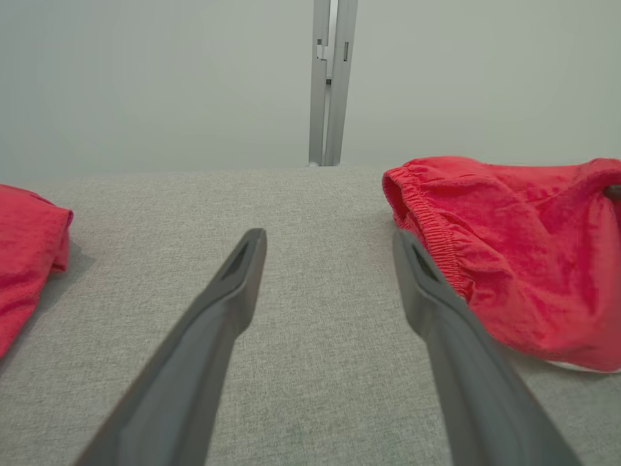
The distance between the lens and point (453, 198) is 10.0 inches.
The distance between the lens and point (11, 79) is 21.8 inches.
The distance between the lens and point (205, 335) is 2.7 inches.
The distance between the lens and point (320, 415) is 6.8 inches.
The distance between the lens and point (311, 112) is 27.1 inches.
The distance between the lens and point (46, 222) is 8.5 inches.
